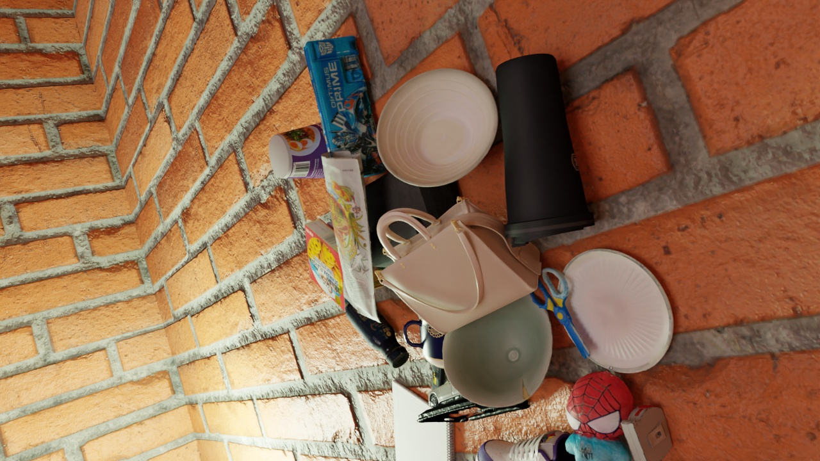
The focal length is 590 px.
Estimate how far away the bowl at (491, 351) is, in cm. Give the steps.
Opposite edges: (449, 381), (552, 331)
True span ≈ 16.3 cm
Apparent span = √((552 − 449)² + (381 − 331)²) = 114 px
Depth = focal length × true span ÷ apparent span = 590 × 16.3 ÷ 114 = 84.4 cm
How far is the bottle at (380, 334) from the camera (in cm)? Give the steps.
Opposite edges: (347, 301), (402, 365)
True span ≈ 16.2 cm
Apparent span = √((402 − 347)² + (365 − 301)²) = 84 px
Depth = focal length × true span ÷ apparent span = 590 × 16.2 ÷ 84 = 113.8 cm
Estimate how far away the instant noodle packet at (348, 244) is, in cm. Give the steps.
Opposite edges: (339, 151), (362, 314)
True span ≈ 27.0 cm
Apparent span = √((362 − 339)² + (314 − 151)²) = 165 px
Depth = focal length × true span ÷ apparent span = 590 × 27.0 ÷ 165 = 96.5 cm
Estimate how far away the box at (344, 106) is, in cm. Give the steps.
Opposite edges: (332, 38), (364, 176)
True span ≈ 25.2 cm
Apparent span = √((364 − 332)² + (176 − 38)²) = 142 px
Depth = focal length × true span ÷ apparent span = 590 × 25.2 ÷ 142 = 104.7 cm
